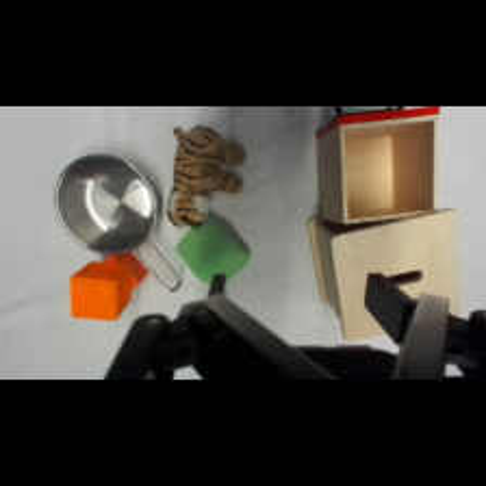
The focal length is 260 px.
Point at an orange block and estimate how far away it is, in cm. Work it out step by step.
Pixel: (103, 291)
Endpoints: (100, 263), (100, 320)
Size in the image = 320 − 263 = 57 px
True size ≈ 7.5 cm
Distance = focal length × true size ÷ size in the image = 260 × 7.5 ÷ 57 = 34.2 cm
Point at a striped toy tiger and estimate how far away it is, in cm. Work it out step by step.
Pixel: (202, 168)
Endpoints: (203, 223), (210, 128)
Size in the image = √((210 − 203)² + (223 − 128)²) = 95 px
True size ≈ 12.2 cm
Distance = focal length × true size ÷ size in the image = 260 × 12.2 ÷ 95 = 33.4 cm
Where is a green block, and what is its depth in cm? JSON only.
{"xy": [211, 248], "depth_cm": 38.5}
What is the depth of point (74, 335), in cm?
45.7
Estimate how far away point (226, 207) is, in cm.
40.8
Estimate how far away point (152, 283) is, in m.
0.437
